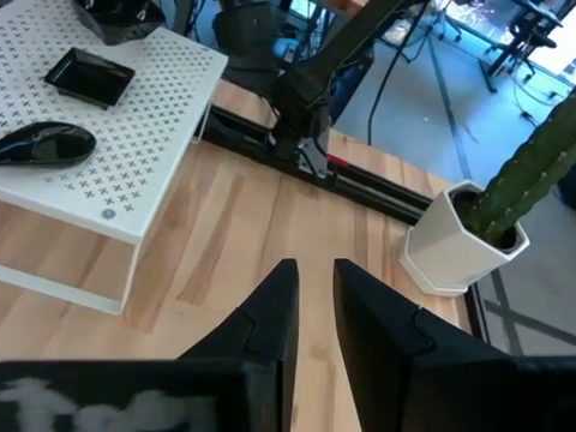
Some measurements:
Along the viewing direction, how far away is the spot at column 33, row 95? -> 0.347m
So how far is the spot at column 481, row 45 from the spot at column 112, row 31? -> 4.988m
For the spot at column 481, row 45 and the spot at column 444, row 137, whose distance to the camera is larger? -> The spot at column 481, row 45
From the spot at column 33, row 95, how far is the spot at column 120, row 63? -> 0.107m
